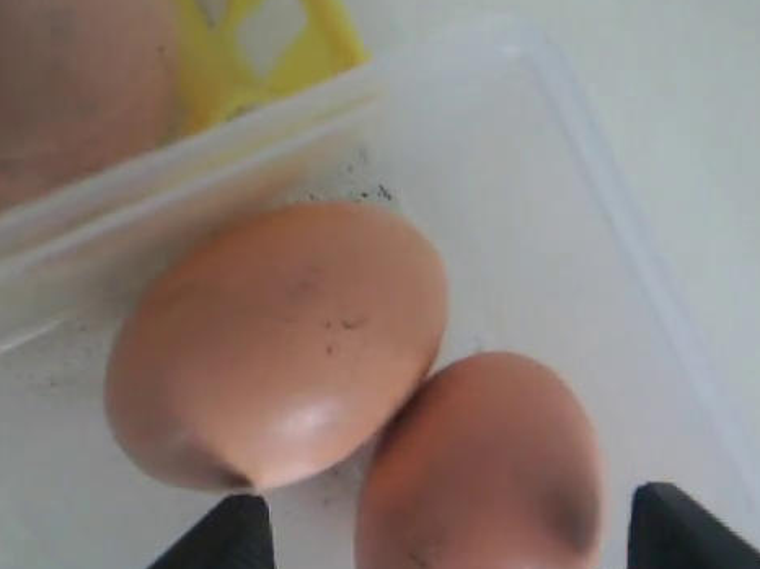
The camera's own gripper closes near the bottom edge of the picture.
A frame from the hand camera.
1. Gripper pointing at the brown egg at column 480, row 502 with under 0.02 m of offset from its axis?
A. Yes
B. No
A
